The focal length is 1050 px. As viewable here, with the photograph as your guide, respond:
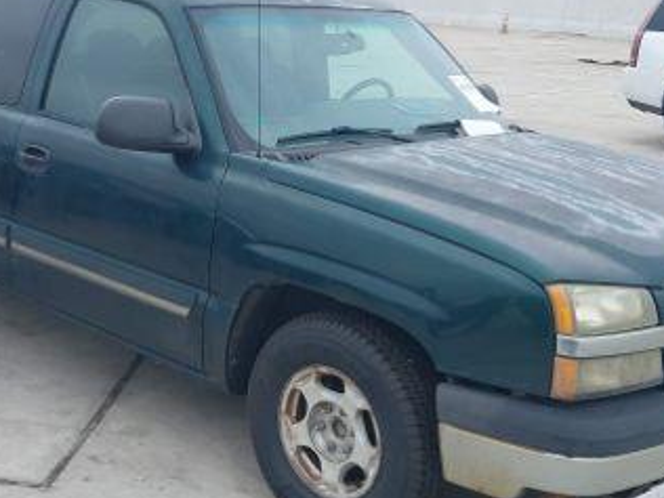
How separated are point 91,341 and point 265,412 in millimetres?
1831

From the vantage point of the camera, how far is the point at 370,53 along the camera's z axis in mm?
4351

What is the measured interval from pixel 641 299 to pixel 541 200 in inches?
20.2

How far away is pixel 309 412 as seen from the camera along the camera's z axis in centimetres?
343

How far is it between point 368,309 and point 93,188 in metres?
1.34

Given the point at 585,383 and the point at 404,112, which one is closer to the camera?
the point at 585,383

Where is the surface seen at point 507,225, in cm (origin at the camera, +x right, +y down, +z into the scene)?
(51, -7, 312)

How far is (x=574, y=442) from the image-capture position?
287cm

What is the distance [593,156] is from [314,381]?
5.00 ft

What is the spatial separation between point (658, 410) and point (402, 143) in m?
1.37

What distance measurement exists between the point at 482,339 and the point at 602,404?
381mm

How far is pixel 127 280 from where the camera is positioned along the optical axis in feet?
12.7

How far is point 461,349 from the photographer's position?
2985mm

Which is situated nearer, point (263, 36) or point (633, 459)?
point (633, 459)

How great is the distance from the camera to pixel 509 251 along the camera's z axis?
2.96m

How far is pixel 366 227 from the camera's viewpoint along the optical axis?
3.17m

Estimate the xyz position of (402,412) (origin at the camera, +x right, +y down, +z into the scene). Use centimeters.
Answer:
(21, 48, 312)

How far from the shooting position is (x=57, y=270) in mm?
4150

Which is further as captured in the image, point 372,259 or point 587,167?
point 587,167

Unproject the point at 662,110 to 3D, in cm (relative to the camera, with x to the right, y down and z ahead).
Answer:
(372, -157, 1211)

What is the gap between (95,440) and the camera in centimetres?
408
